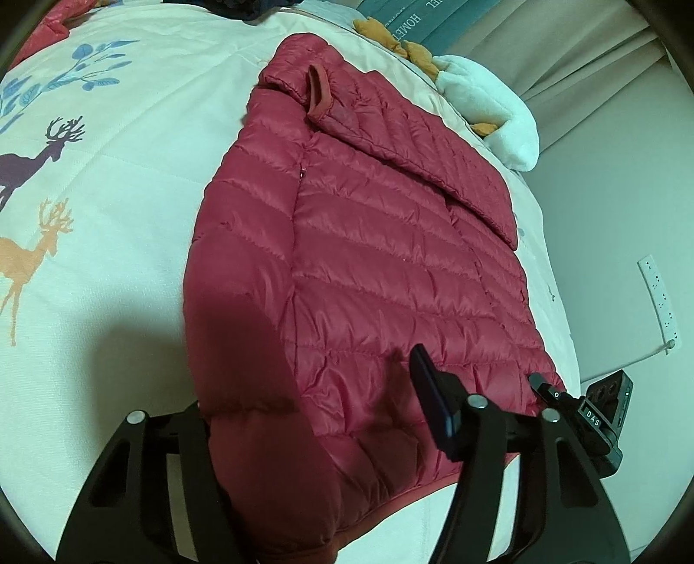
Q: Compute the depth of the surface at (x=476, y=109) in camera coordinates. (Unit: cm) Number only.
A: 63.8
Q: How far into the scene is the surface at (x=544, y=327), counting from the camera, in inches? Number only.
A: 16.2
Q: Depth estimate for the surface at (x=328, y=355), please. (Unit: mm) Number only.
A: 112
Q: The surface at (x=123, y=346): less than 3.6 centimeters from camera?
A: Nope.
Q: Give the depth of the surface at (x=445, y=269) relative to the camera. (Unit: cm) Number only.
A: 19.1
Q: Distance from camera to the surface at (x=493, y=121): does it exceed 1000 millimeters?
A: Nope.
